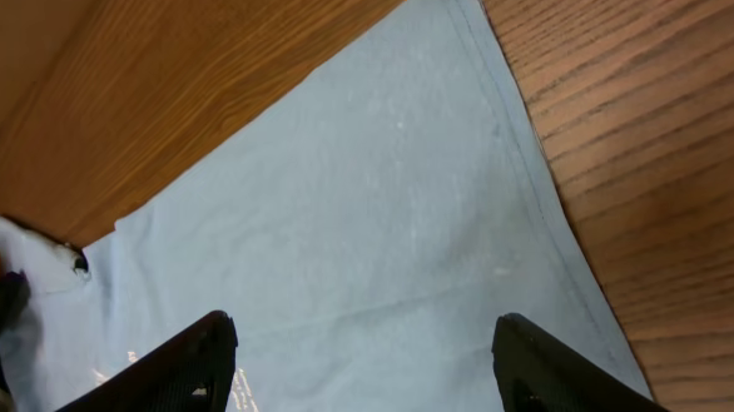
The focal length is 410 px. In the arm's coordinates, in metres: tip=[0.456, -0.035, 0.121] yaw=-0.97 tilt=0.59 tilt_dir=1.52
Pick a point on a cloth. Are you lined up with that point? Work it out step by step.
Cloth: pixel (362, 228)
Going straight down, the gripper lands at: (483, 235)
Error right in the picture ≈ -0.071 m
Error up in the picture ≈ -0.004 m
Picture right, in the arm's axes = (cos(yaw), sin(yaw)) = (cos(-0.97), sin(-0.97)) = (0.565, -0.825)
Picture up, in the arm's axes = (-sin(yaw), cos(yaw)) = (0.825, 0.565)
Move = error right × picture right + error up × picture up = -0.071 × (0.565, -0.825) + (-0.004) × (0.825, 0.565) = (-0.043, 0.056) m
Goal = tip + move = (0.456, -0.035) + (-0.043, 0.056) = (0.413, 0.021) m
Length of the move = √((-0.043)² + 0.056²) = 0.071 m
Lined up (within 0.02 m)? 0.071 ≥ 0.02, so no
